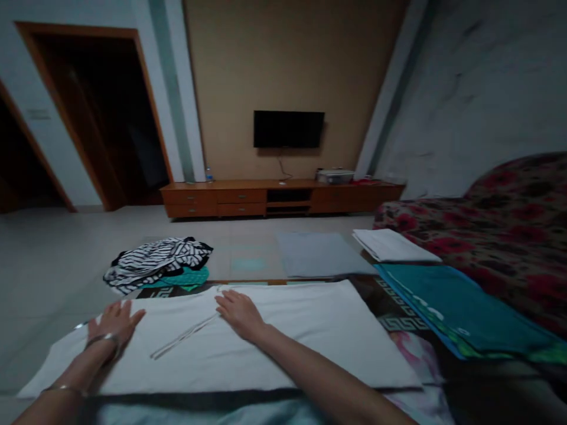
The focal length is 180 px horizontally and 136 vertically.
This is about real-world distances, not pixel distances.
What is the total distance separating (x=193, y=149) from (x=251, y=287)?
78.53 inches

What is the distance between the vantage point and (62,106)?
140.0cm

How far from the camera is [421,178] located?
202.1 centimetres

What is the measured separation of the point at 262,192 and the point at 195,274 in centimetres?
147.4

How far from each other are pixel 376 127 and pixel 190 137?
6.588 feet

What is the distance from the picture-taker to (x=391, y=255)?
29.08 inches

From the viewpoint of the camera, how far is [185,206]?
1793 mm

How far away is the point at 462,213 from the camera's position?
1.303 metres

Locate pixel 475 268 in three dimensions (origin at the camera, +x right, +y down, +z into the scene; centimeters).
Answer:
(74.9, 29.8, 83.7)

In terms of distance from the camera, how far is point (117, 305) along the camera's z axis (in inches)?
16.01

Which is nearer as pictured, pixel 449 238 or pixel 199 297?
pixel 199 297

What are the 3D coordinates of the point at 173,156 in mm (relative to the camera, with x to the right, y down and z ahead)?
(-1183, -796, 1866)

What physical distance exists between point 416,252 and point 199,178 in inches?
81.71

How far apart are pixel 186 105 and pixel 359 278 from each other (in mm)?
2291

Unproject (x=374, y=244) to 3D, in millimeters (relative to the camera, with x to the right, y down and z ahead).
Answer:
(367, 177, 819)

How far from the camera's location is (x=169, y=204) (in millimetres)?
1774

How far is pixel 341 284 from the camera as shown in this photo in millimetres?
574

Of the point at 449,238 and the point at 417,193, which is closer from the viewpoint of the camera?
the point at 449,238

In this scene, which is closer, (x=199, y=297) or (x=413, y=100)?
(x=199, y=297)

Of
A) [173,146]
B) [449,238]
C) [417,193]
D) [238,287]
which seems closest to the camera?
[238,287]

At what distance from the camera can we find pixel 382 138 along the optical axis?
2245mm

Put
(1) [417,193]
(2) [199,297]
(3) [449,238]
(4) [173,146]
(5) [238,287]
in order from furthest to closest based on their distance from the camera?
(1) [417,193] > (4) [173,146] > (3) [449,238] > (5) [238,287] > (2) [199,297]

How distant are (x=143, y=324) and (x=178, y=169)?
204.6cm
